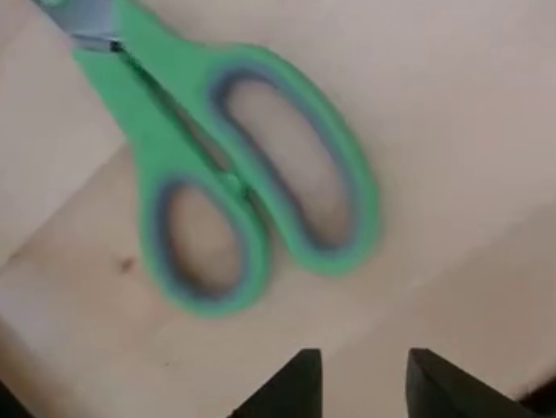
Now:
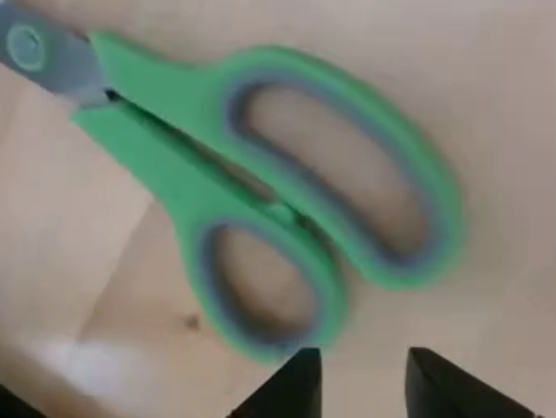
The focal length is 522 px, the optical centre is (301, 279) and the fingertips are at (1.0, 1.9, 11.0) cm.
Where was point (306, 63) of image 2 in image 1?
[284, 68]
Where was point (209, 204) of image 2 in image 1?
[174, 160]
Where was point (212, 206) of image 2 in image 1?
[177, 162]
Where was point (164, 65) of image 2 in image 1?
[170, 36]
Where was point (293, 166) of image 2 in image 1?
[253, 148]
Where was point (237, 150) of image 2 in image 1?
[212, 122]
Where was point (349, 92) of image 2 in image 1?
[312, 99]
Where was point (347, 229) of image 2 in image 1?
[286, 212]
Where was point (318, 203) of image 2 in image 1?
[266, 183]
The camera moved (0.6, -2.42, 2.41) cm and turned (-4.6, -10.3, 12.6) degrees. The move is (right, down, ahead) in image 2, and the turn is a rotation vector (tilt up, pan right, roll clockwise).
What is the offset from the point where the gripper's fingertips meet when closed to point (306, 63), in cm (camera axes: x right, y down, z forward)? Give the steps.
In image 1: (284, 68)
Lens distortion: small
Without the rotation = (284, 68) rotated by (4.6, 10.3, -12.6) degrees = (326, 16)
Shift in y = 16 - 63 = -47 px
Pixels from centre = 16 - 279 = -263 px
Depth = (focal length * move down - pixels from centre * move ahead) / shift = (522 * (-2.42) - (-263) * 2.41) / (-47) = (-1263.24 - (-633.83)) / (-47) = -629.41 / (-47) = 13.4 cm
Right of the camera = (x - centre x) * depth / focal length = (306 - 301) * 13.4 / 522 = 0.1 cm
Down from the camera = (y - centre y) * depth / focal length = (63 - 279) * 13.4 / 522 = -5.5 cm
Offset = (right, down, depth) - fingertips = (0.1, -5.5, 13.4) - (1.0, 1.9, 11.0) = (-0.9, -7.4, 2.4) cm
Between the fingers? no
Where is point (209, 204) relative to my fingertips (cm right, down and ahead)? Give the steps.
In image 1: (174, 160)
Lens distortion: small
Without the rotation = (174, 160) rotated by (4.6, 10.3, -12.6) degrees = (241, 140)
Shift in y = 140 - 204 = -64 px
Pixels from centre = 140 - 279 = -139 px
Depth = (focal length * move down - pixels from centre * move ahead) / shift = (522 * (-2.42) - (-139) * 2.41) / (-64) = (-1263.24 - (-334.99)) / (-64) = -928.25 / (-64) = 14.5 cm
Right of the camera = (x - centre x) * depth / focal length = (209 - 301) * 14.5 / 522 = -2.6 cm
Down from the camera = (y - centre y) * depth / focal length = (204 - 279) * 14.5 / 522 = -2.1 cm
Offset = (right, down, depth) - fingertips = (-2.6, -2.1, 14.5) - (1.0, 1.9, 11.0) = (-3.6, -4.0, 3.5) cm
Between the fingers? no
